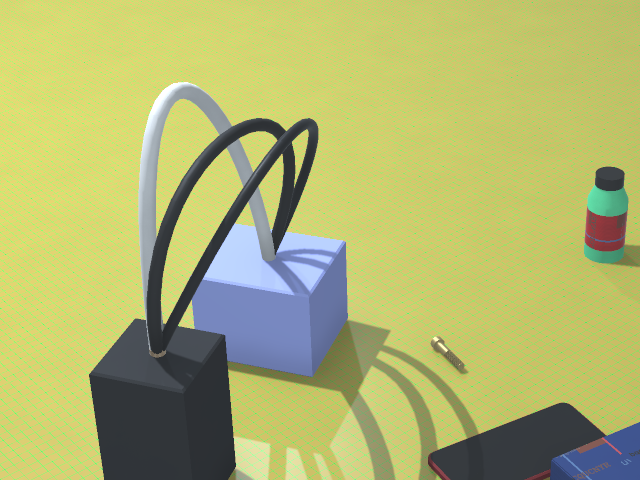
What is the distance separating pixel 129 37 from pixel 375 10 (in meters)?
0.372

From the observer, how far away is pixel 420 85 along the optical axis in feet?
6.293

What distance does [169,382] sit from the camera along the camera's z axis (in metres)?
1.123

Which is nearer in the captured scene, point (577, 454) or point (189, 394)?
point (189, 394)

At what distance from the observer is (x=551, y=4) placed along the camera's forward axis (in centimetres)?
214.8

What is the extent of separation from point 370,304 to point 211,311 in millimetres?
188

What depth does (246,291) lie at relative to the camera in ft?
4.384

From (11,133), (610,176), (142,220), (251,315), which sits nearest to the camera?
(142,220)

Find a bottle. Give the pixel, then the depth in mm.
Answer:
[606, 217], 1491 mm

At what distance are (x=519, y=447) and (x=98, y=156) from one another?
2.448ft

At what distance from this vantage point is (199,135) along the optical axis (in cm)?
181.2

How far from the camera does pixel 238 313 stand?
1353 millimetres

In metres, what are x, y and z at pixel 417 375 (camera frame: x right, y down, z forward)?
(0.093, 0.130, 1.361)

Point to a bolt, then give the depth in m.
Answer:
[447, 352], 1.376 m

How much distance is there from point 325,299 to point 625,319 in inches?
12.21

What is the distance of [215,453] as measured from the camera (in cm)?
119.9

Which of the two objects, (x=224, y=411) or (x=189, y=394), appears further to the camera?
(x=224, y=411)

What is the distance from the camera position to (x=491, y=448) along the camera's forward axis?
1.252 m

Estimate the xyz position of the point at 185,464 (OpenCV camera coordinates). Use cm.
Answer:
(-10.9, 18.2, 115.2)
